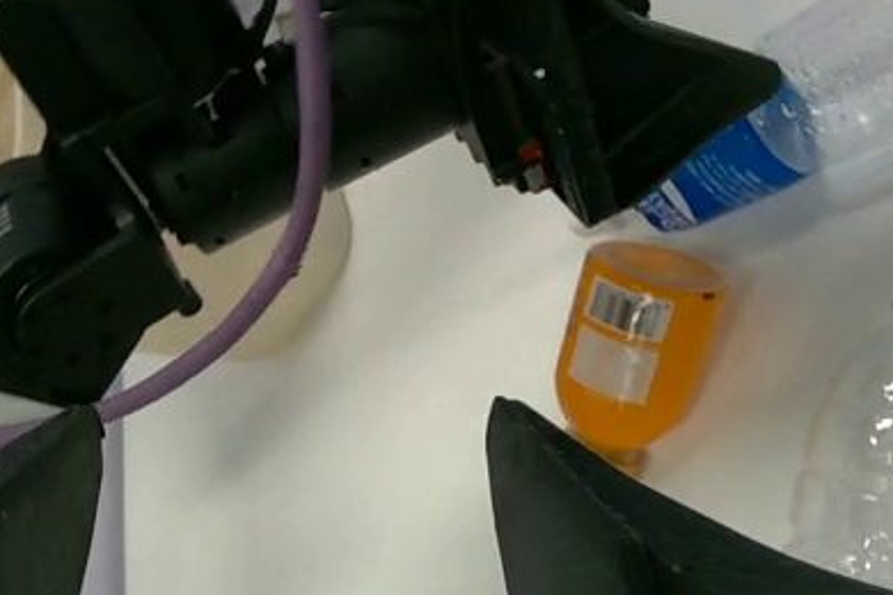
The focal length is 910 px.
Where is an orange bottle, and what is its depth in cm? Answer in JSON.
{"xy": [649, 303], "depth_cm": 38.2}
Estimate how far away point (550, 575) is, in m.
0.112
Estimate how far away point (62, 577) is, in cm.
12.9
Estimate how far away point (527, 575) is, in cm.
12.4
